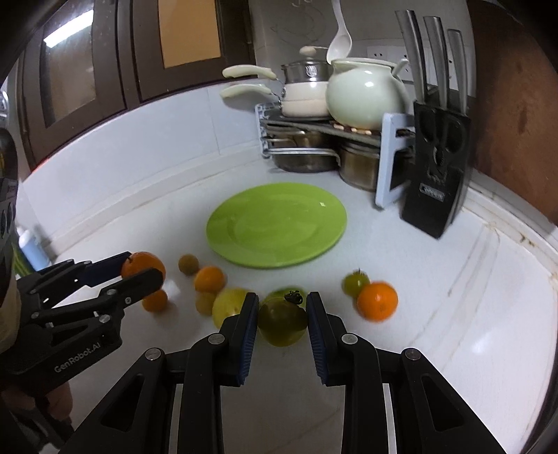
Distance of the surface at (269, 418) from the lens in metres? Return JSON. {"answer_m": 0.14}
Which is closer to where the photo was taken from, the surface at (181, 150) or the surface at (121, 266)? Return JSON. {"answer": "surface at (121, 266)"}
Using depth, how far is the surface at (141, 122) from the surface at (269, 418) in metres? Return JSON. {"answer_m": 0.61}
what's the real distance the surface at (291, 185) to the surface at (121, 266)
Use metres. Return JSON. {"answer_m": 0.33}
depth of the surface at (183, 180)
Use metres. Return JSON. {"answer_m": 0.52}
